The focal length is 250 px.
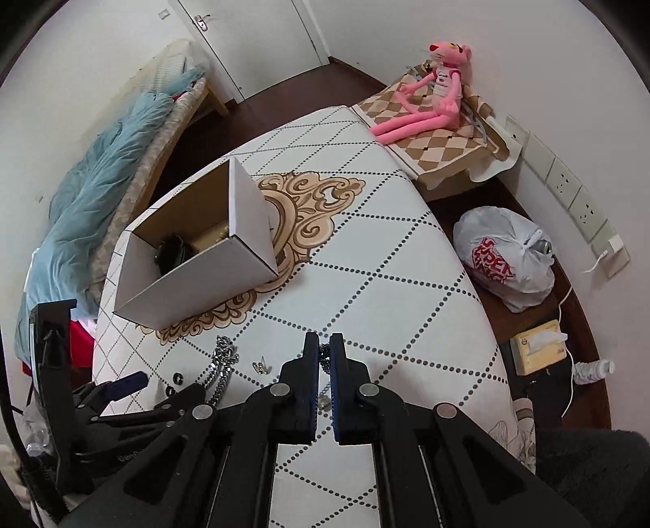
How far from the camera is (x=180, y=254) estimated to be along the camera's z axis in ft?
0.910

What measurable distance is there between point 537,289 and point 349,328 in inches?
20.23

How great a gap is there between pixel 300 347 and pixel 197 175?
1.265 ft

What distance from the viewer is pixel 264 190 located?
11.64 inches

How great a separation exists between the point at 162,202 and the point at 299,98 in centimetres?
150.7

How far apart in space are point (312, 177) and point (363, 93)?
4.543ft

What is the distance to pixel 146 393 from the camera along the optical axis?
8.78 inches

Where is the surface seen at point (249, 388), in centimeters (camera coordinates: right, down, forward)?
(-6.2, 9.5, 18.9)

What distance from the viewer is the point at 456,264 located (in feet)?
0.588

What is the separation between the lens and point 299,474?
0.145 meters

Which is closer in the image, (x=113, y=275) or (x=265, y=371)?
(x=265, y=371)

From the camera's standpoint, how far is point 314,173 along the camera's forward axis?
0.915 feet

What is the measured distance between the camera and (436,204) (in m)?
0.680

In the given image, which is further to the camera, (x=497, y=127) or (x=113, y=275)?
(x=497, y=127)

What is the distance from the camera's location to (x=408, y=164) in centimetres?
54.5

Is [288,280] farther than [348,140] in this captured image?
No

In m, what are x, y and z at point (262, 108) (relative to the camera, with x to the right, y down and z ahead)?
(-0.467, -1.288, 1.565)
